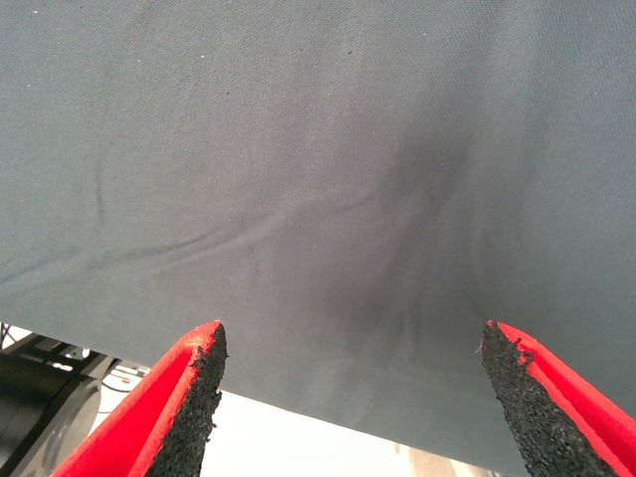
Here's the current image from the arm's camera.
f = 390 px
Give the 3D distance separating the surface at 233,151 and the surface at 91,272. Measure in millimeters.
Somewhere around 99 mm.

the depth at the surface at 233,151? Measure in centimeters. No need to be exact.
Approximately 17 cm.

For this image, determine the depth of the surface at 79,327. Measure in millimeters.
Its depth is about 208 mm.

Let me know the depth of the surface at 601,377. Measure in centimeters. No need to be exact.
About 21 cm from the camera.

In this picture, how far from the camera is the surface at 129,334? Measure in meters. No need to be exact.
Depth: 0.21 m.

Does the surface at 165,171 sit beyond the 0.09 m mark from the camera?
Yes

